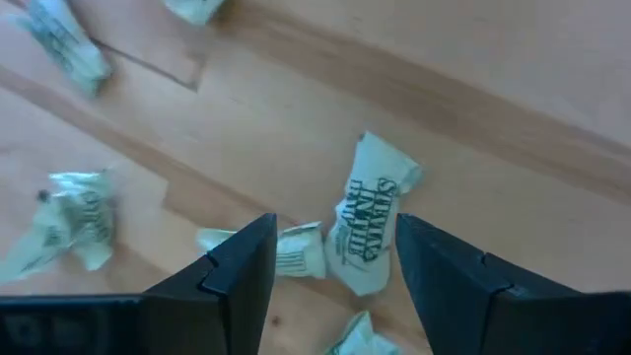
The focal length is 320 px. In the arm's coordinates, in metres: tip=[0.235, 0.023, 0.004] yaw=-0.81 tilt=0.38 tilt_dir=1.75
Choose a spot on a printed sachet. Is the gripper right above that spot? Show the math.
Printed sachet: at (367, 222)
Spot straight below the gripper: (350, 223)
Error right in the image ≈ 0.006 m
Error up in the image ≈ 0.001 m
Image right, in the arm's axes = (cos(yaw), sin(yaw)) = (cos(-0.81), sin(-0.81)) = (0.689, -0.724)
Image up, in the arm's axes = (-sin(yaw), cos(yaw)) = (0.724, 0.689)
Move = error right × image right + error up × image up = 0.006 × (0.689, -0.724) + 0.001 × (0.724, 0.689) = (0.005, -0.004) m
Target = tip + move = (0.235, 0.023) + (0.005, -0.004) = (0.240, 0.019) m
Length of the move = √(0.005² + (-0.004)²) = 0.006 m
Lined up (within 0.02 m)? 0.006 < 0.02, so yes
